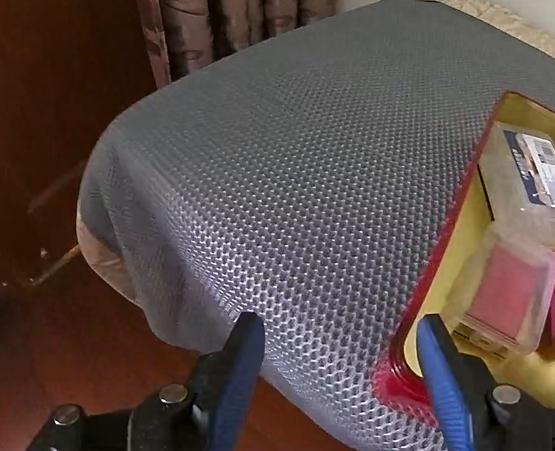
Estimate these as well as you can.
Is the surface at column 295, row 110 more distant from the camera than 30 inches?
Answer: No
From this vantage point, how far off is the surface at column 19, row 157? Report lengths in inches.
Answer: 24.9 inches
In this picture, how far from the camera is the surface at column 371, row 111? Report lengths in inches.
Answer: 12.1 inches
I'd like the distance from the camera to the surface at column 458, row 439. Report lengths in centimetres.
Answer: 6.7 centimetres
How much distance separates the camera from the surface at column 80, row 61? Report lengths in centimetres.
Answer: 59.7 centimetres
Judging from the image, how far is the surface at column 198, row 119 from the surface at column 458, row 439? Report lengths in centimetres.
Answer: 30.1 centimetres
